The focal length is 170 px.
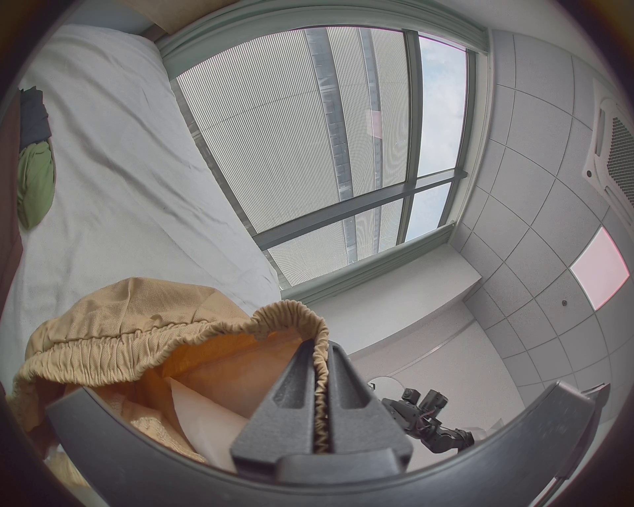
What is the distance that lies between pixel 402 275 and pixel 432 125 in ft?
6.142

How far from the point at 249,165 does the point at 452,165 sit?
2321 mm

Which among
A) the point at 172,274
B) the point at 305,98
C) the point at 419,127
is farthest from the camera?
the point at 419,127

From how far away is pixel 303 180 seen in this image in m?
1.299

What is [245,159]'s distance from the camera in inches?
40.63

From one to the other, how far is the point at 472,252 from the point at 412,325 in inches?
56.60

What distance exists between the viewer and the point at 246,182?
3.756 feet

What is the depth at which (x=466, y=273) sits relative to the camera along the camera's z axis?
2.026 meters

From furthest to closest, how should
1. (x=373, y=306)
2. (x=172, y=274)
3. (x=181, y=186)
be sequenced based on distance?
(x=373, y=306) > (x=181, y=186) > (x=172, y=274)

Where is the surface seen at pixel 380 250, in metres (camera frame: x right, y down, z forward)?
(0.835, -0.040, 2.149)

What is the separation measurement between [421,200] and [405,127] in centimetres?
94.2

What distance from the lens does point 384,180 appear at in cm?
155.1

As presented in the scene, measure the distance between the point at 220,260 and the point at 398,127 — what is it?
166.7 cm

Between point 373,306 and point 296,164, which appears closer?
point 296,164

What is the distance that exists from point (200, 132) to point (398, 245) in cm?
227.8

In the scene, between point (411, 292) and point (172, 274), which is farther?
point (411, 292)

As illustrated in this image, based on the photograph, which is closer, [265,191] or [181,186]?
[181,186]

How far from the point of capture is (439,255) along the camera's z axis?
230.3cm

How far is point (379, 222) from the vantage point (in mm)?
1806

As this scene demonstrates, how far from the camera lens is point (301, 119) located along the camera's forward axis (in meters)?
0.967

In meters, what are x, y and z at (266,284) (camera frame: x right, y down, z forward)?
(-0.367, 0.229, 1.209)

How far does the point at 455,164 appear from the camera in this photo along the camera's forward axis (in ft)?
5.433

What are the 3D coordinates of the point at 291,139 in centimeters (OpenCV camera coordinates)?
(-17.9, -79.1, 104.1)
